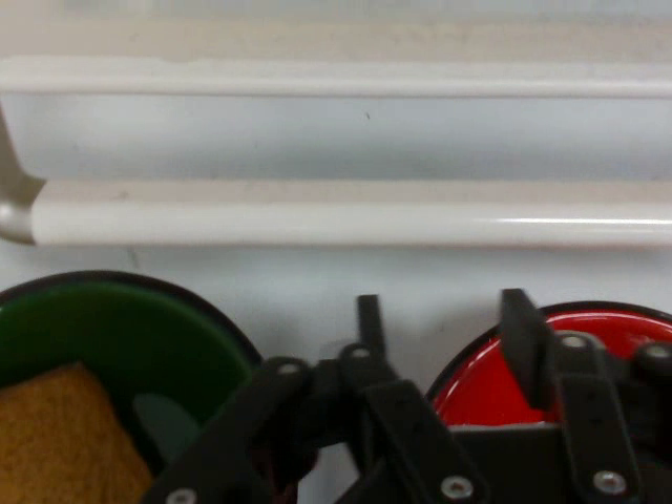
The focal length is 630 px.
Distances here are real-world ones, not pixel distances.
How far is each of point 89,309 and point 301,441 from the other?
0.425ft

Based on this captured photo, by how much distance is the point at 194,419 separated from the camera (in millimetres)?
269

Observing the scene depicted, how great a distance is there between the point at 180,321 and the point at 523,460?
15.9cm

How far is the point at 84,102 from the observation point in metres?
0.30

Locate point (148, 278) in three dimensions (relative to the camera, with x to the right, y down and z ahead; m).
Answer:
(-0.069, 0.010, 0.235)

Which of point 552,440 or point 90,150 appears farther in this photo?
point 90,150

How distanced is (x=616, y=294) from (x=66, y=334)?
0.24 metres

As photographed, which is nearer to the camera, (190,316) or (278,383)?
(278,383)

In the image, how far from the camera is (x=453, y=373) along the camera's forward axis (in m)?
0.22

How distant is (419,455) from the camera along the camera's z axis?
10.0cm

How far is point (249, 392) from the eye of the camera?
0.434 ft

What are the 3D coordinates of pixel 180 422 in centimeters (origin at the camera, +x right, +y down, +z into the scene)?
(-6.6, 7.3, 27.0)

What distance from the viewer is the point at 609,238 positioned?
0.606ft

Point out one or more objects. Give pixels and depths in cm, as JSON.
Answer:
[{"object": "door handle", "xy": [347, 221], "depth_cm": 18.4}, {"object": "green bowl", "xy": [116, 335], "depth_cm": 24.9}]

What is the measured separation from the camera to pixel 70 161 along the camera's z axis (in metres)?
0.30

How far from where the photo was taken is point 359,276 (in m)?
0.29

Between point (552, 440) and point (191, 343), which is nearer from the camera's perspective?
point (552, 440)

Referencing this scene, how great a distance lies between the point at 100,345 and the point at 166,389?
33 mm
